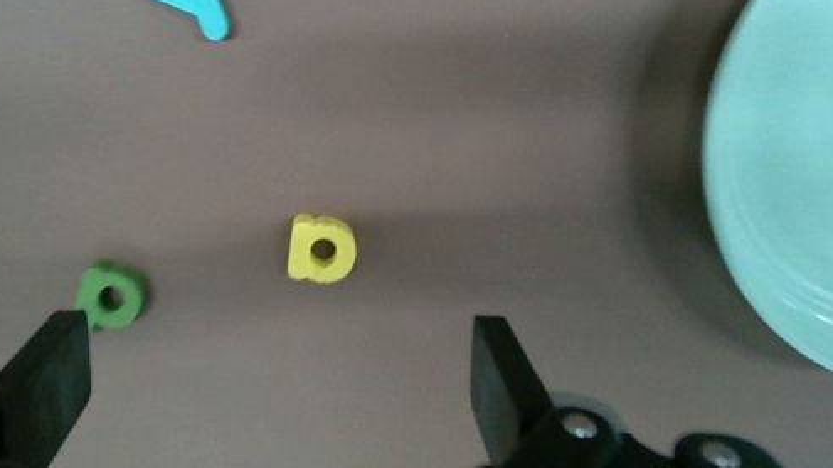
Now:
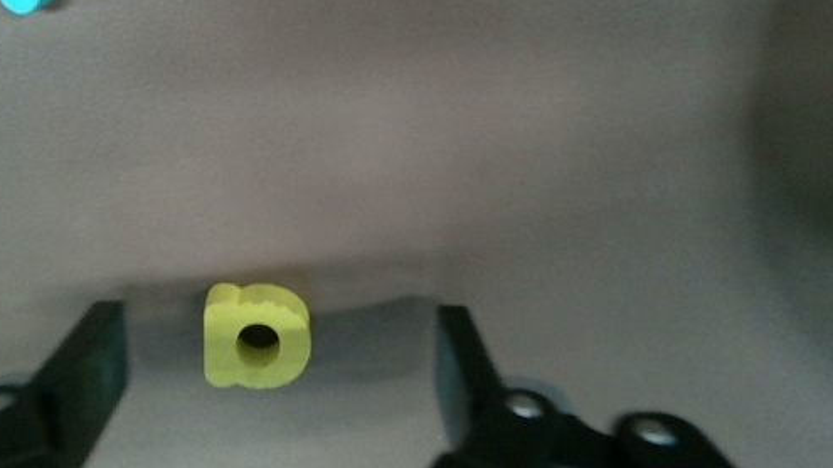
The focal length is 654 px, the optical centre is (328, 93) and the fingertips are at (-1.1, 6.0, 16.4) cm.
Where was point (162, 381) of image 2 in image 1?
[257, 277]
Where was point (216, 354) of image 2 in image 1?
[296, 256]
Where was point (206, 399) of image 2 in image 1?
[284, 290]
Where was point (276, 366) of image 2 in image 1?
[333, 267]
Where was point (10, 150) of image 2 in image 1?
[188, 120]
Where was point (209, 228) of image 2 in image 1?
[300, 177]
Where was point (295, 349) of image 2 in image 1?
[346, 257]
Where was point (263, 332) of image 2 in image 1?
[327, 244]
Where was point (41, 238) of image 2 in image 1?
[198, 177]
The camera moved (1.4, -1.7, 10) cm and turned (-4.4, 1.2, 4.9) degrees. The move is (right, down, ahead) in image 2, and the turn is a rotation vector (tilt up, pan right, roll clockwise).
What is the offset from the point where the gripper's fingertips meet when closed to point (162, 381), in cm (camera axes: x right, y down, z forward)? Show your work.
Match in image 1: (257, 277)
Lens distortion: small
With the camera's turn undone = (257, 277) rotated by (4.4, -1.2, -4.9) degrees = (258, 230)
Disparity in y = 230 − 381 = -151 px
Pixels from centre = 230 − 93 = 137 px
Depth = (focal length × move down − pixels from centre × move ahead) / disparity = (654 × (-1.7) − 137 × 10) / (-151) = (-1111.8 − 1370) / (-151) = -2481.8 / (-151) = 16.4 cm
Right of the camera = (x − centre x) × depth / focal length = (162 − 328) × 16.4 / 654 = -4.2 cm
Down from the camera = (y − centre y) × depth / focal length = (381 − 93) × 16.4 / 654 = 7.2 cm
Offset = (right, down, depth) − fingertips = (-4.2, 7.2, 16.4) − (-1.1, 6.0, 16.4) = (-3.1, 1.2, 0.0) cm
Would the fingertips close on that exact spot? maybe
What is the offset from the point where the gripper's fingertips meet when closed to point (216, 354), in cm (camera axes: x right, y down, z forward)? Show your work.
Match in image 1: (296, 256)
Lens distortion: small
With the camera's turn undone = (296, 256) rotated by (4.4, -1.2, -4.9) degrees = (295, 206)
Disparity in y = 206 − 354 = -148 px
Pixels from centre = 206 − 93 = 113 px
Depth = (focal length × move down − pixels from centre × move ahead) / disparity = (654 × (-1.7) − 113 × 10) / (-148) = (-1111.8 − 1130) / (-148) = -2241.8 / (-148) = 15.1 cm
Right of the camera = (x − centre x) × depth / focal length = (216 − 328) × 15.1 / 654 = -2.6 cm
Down from the camera = (y − centre y) × depth / focal length = (354 − 93) × 15.1 / 654 = 6.0 cm
Offset = (right, down, depth) − fingertips = (-2.6, 6.0, 15.1) − (-1.1, 6.0, 16.4) = (-1.5, 0.0, -1.3) cm
Would the fingertips close on that exact spot? yes
